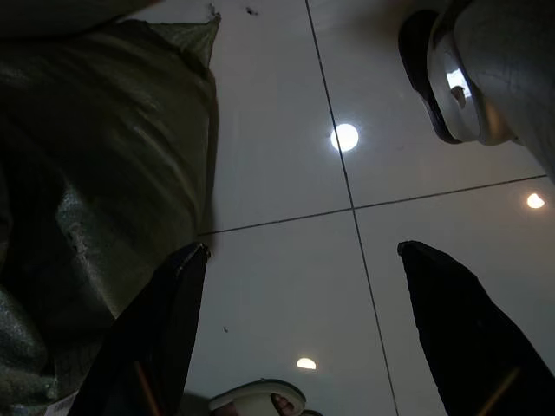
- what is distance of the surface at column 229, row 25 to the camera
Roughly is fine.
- roughly 56 cm
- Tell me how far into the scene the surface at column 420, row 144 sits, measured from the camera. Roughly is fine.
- roughly 58 cm
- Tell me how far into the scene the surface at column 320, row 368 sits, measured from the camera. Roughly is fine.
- roughly 82 cm
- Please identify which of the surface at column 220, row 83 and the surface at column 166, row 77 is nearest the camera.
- the surface at column 166, row 77
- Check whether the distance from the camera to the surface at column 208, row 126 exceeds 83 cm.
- no
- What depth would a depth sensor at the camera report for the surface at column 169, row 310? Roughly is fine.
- roughly 8 cm
